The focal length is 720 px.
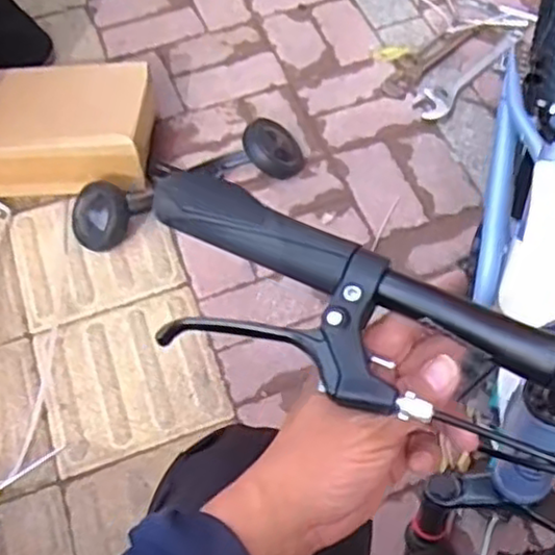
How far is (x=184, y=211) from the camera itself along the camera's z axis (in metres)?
0.427

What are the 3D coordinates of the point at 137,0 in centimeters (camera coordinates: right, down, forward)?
(-29.2, -58.5, 165.0)

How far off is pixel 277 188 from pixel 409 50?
0.417 meters

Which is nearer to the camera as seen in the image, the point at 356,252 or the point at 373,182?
the point at 356,252

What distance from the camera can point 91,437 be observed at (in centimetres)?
101.8

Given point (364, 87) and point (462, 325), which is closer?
point (462, 325)

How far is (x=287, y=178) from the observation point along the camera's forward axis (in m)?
1.281

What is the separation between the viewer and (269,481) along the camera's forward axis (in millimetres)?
366

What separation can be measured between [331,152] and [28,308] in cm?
57.3

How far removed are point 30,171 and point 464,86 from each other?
81.8cm

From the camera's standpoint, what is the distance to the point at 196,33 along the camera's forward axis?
155.3 cm

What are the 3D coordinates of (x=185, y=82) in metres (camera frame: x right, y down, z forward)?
(-0.173, -0.371, 1.465)

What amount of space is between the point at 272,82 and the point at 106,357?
646mm

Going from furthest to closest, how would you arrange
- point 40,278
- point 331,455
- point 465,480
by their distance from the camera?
1. point 40,278
2. point 465,480
3. point 331,455

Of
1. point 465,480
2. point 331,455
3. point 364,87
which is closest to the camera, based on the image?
point 331,455

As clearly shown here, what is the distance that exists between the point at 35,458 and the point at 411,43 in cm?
102.9

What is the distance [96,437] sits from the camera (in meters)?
1.018

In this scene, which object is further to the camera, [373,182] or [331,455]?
[373,182]

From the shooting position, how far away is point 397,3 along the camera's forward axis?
152.4 cm

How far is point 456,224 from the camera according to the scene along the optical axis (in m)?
1.177

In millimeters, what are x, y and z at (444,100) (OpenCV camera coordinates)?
(309, -324, 1347)

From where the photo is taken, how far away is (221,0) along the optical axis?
1.601 m

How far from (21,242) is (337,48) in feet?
2.310
